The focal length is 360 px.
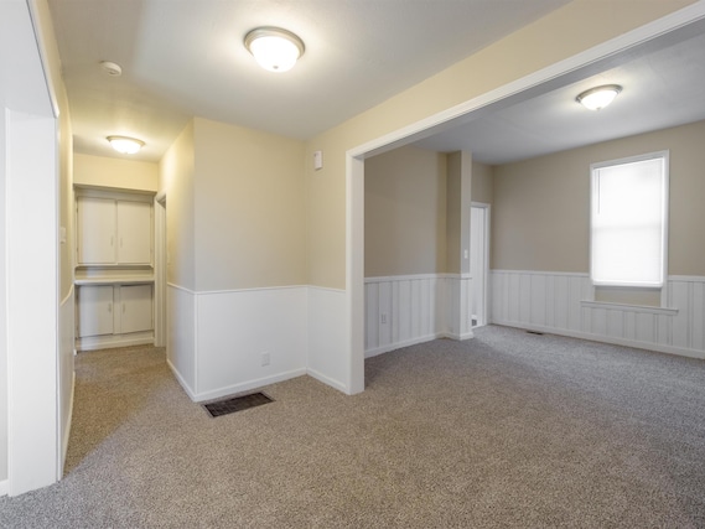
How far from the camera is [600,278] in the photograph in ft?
16.0

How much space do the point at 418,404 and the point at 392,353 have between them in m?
1.47

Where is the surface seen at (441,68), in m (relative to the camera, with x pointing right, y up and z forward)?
(0.59, 1.28, 2.34)

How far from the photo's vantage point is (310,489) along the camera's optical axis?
1.91 metres

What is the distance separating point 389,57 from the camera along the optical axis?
7.33ft

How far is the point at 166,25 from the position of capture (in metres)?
1.95

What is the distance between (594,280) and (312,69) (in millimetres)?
4674

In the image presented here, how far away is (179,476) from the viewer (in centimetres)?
207

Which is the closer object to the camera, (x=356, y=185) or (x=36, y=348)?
(x=36, y=348)

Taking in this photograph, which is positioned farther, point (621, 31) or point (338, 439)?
point (338, 439)

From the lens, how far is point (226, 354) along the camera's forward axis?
3305 millimetres

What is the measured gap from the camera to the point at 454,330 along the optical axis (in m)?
5.05

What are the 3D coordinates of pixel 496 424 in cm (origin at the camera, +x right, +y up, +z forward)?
(104, -115, 257)

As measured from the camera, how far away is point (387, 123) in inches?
111

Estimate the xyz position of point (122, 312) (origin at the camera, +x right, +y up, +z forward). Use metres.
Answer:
(-3.09, -0.65, 4.98)

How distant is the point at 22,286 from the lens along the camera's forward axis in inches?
76.0

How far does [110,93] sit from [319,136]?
170 centimetres

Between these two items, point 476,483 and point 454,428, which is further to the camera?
point 454,428

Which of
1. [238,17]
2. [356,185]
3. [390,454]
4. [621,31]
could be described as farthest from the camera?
[356,185]

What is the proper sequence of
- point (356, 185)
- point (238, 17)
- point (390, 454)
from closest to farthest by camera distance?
point (238, 17) < point (390, 454) < point (356, 185)

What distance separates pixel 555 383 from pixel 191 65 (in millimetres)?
3906

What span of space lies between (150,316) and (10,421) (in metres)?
3.42

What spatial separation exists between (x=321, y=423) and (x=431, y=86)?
8.24 feet
